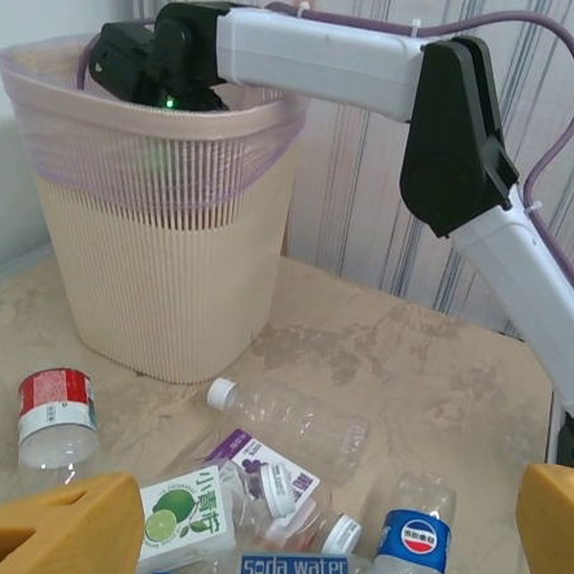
Which direction of camera yaw, left or right, would bring the white label located at (57, 412) closer to the middle of the image?
Left.
If the left and right halves of the photo were swapped, would the white label located at (57, 412) end up in the left half?
No.
